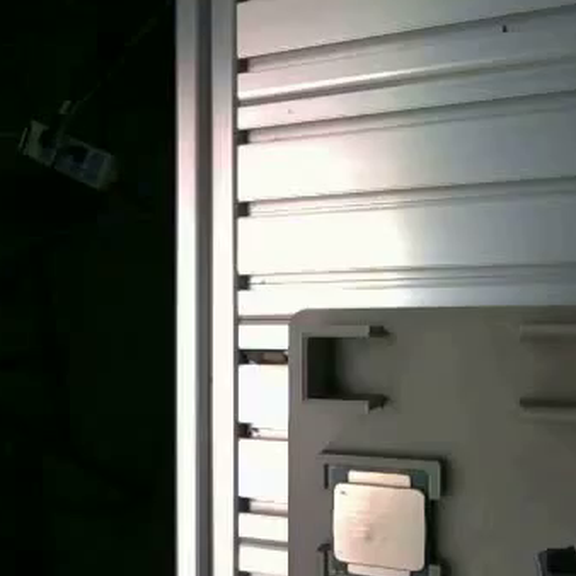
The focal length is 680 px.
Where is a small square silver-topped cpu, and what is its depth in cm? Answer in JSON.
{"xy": [379, 522], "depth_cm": 31.9}
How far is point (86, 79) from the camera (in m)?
1.495
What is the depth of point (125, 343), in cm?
141.9
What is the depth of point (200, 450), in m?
0.374
